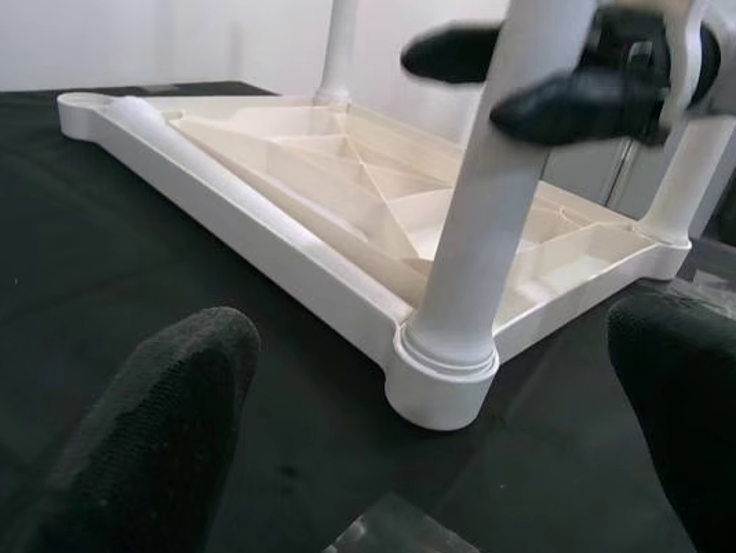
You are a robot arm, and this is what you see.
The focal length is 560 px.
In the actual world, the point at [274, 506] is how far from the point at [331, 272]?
Approximately 0.132 m.
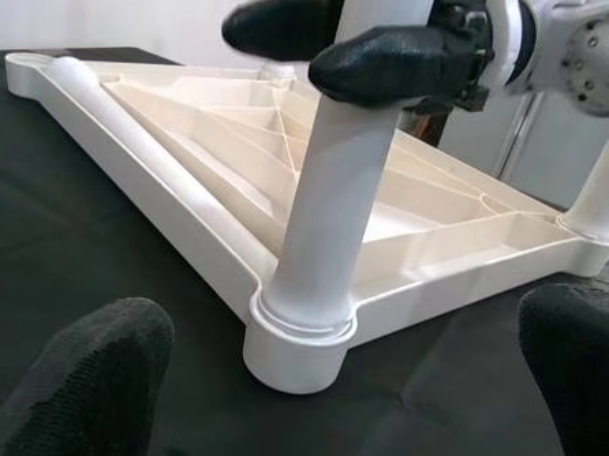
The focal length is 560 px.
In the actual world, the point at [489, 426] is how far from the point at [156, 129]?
Approximately 0.332 m.
